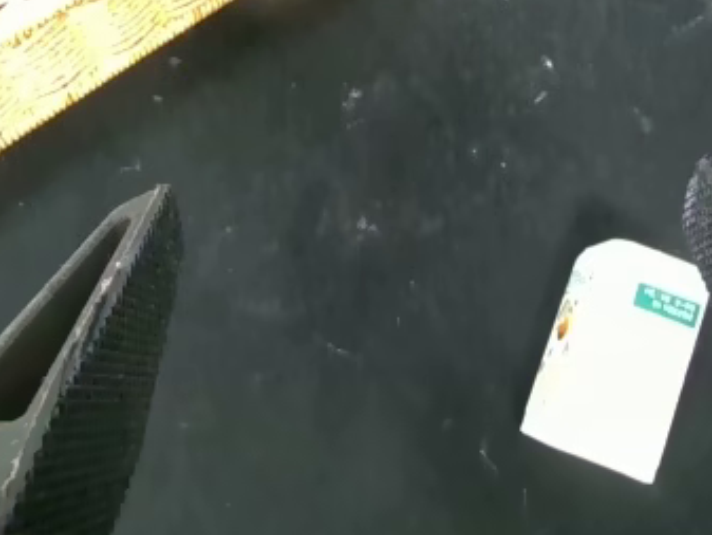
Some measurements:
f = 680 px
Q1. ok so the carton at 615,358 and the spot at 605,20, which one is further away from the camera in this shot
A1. the spot at 605,20

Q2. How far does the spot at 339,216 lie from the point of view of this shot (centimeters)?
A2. 28.4 centimeters

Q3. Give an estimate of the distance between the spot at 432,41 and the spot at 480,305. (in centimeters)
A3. 11.6 centimeters

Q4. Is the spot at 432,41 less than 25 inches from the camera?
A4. yes

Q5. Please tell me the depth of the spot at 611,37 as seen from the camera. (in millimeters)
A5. 290 millimeters

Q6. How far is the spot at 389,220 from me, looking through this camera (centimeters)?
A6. 28.4 centimeters

